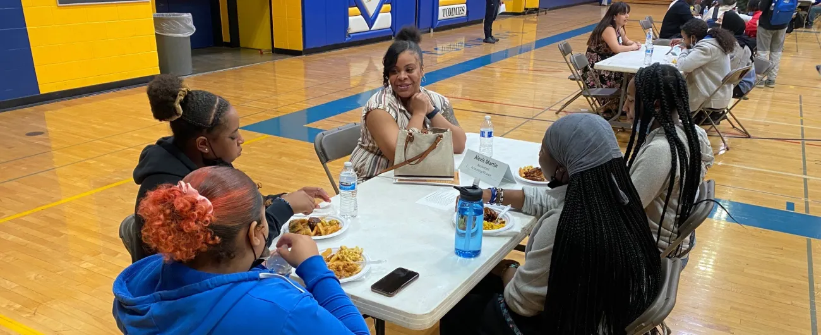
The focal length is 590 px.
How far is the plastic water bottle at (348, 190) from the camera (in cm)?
231.8
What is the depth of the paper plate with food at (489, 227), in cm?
221.1
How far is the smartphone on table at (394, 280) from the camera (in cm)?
177.8
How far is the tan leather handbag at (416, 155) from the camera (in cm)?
260.0
